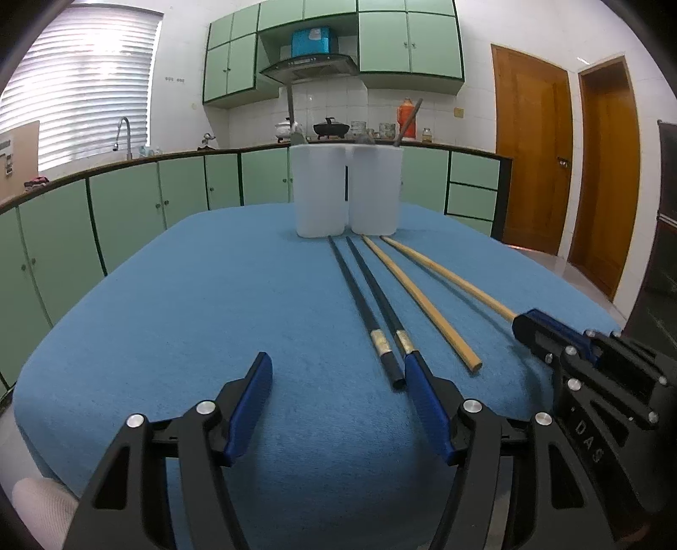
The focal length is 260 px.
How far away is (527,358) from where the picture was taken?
0.128m

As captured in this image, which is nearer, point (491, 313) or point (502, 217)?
point (491, 313)

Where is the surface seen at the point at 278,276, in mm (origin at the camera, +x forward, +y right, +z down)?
(226, -53, -11)

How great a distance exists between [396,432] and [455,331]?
0.087m

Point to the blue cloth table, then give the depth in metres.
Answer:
(191, 296), 0.191 metres

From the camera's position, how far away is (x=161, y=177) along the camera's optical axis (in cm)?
117.0

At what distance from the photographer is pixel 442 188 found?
5.188 ft

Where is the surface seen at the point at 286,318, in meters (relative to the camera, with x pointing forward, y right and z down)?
(0.168, -0.034, 0.020)

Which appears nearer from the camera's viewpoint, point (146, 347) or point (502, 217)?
point (146, 347)

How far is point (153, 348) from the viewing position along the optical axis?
0.432 ft

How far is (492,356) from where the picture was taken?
133 mm

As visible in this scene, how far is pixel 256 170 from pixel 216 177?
1.148 feet

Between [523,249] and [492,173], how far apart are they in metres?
1.015

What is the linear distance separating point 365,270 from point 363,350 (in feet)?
0.348

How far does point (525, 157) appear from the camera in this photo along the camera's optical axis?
65.05 inches

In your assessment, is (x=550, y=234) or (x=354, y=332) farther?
(x=550, y=234)

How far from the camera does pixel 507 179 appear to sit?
1400 mm

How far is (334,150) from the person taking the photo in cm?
28.2
